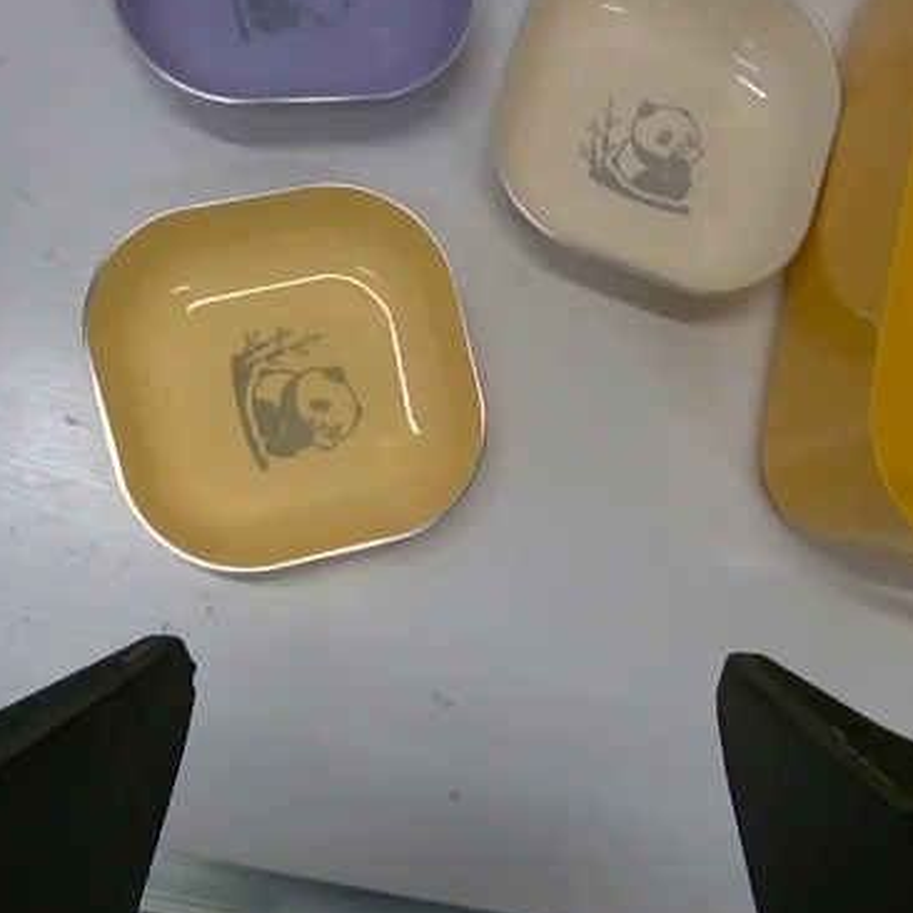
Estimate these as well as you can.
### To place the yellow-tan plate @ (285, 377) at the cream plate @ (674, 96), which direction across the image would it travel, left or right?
Right

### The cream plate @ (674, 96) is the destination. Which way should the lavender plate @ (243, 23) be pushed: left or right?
Right

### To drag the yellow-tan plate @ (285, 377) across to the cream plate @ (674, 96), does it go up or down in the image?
Up

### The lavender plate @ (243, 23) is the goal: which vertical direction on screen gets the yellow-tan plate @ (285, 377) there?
Up

